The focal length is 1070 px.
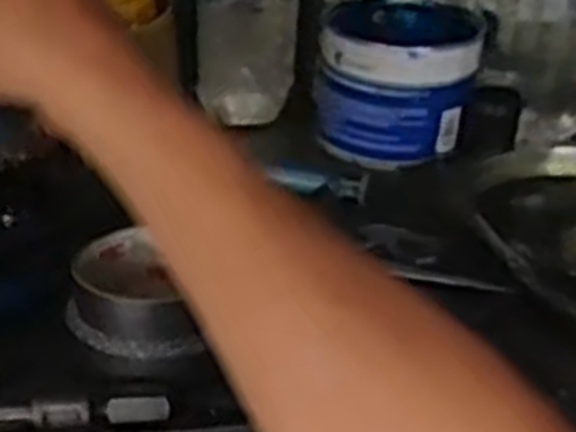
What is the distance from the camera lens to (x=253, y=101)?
796mm

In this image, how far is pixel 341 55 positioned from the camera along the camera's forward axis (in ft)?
2.372

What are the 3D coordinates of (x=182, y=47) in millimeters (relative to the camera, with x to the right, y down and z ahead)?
(-76, -120, 776)

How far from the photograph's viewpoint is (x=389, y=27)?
785 millimetres

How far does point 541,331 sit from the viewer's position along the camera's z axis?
575mm

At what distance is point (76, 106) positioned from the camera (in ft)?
1.324

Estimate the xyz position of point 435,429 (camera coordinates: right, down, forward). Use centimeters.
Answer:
(4.7, 7.0, 36.0)

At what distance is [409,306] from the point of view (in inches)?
14.92

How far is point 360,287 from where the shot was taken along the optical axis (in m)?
0.380

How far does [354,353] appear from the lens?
1.222ft

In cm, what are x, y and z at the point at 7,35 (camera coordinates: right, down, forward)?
(-10.7, -7.0, 40.5)

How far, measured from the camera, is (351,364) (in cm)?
37.3
